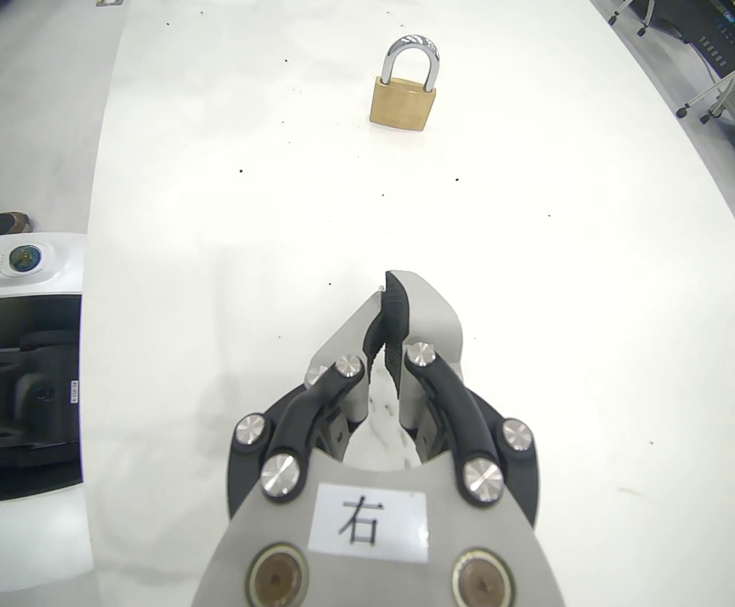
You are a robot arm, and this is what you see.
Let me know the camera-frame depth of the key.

Not in frame

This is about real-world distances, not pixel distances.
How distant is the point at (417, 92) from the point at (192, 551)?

~30.7 cm

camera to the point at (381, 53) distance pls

~25.0 cm

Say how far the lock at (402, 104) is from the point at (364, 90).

~4.9 cm

